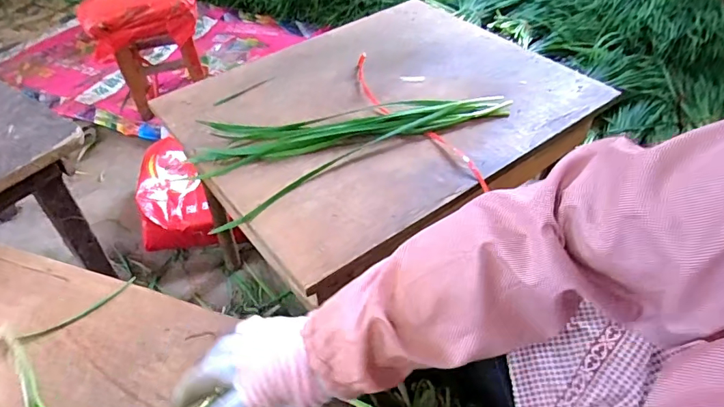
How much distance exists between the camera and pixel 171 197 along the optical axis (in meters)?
1.016

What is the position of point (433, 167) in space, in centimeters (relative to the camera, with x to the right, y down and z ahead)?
(9.3, -4.7, 62.7)

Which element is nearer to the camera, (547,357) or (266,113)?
(547,357)

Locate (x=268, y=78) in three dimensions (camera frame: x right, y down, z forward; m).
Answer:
(-0.155, -0.206, 0.785)

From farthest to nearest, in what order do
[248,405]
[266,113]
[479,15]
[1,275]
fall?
[479,15] → [266,113] → [1,275] → [248,405]

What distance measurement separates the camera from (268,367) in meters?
0.384

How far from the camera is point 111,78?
5.211 ft

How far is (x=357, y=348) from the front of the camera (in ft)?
1.206

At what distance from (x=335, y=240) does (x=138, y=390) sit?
0.255 m

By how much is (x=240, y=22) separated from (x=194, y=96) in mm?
1142

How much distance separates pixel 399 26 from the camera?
965 millimetres

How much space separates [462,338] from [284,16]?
1738 millimetres

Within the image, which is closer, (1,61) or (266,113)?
(266,113)

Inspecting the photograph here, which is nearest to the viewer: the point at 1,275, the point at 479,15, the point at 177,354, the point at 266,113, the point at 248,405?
the point at 248,405

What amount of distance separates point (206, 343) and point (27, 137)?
1.434ft

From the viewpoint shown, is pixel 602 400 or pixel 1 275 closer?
pixel 602 400

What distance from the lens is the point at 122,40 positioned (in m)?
1.208

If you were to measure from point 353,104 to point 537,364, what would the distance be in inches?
17.41

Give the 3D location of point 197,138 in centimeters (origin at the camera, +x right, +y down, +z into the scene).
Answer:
(-24.4, -9.6, 70.5)

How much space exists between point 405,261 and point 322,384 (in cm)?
12.0

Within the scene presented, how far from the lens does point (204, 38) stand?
172.6cm

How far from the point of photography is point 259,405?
37.9cm

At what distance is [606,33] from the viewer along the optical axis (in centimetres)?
154.9
